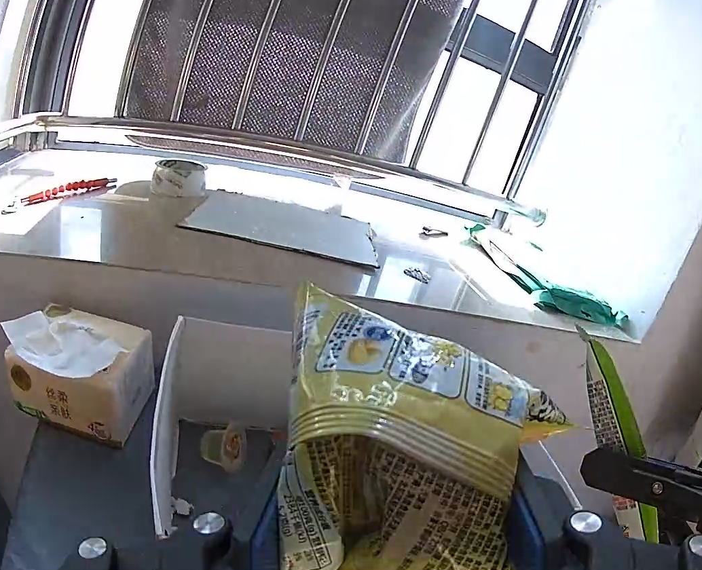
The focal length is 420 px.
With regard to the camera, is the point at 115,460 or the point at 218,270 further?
the point at 218,270

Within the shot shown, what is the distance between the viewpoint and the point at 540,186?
3.225ft

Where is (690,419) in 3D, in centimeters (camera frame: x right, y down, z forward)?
(96.9, 36.1, 86.0)

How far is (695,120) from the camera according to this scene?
542mm

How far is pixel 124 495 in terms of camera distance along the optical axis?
11.11 inches

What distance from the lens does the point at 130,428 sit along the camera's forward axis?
33.8cm

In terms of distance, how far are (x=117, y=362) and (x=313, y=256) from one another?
290mm

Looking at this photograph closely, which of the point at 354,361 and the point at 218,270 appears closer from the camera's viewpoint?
the point at 354,361

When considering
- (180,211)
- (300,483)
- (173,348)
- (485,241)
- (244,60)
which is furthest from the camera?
(485,241)

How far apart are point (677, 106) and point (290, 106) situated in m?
0.770

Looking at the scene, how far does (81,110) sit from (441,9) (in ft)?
2.489

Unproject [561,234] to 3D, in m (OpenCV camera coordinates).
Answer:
(0.490, -0.130, 0.894)

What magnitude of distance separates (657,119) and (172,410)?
0.940 m

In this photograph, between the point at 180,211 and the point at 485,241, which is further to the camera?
the point at 485,241

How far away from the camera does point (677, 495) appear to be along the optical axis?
109 mm

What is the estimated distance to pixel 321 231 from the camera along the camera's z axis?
2.060 ft

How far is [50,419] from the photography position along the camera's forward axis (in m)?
0.308

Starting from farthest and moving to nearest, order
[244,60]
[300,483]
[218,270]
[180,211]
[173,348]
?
[244,60]
[180,211]
[218,270]
[173,348]
[300,483]

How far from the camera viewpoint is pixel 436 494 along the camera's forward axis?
84 millimetres

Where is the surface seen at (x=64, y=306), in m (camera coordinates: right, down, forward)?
(-0.317, 0.013, 0.382)

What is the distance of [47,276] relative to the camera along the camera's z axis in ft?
1.206

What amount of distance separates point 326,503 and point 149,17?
88.7 cm

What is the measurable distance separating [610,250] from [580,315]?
21.5cm
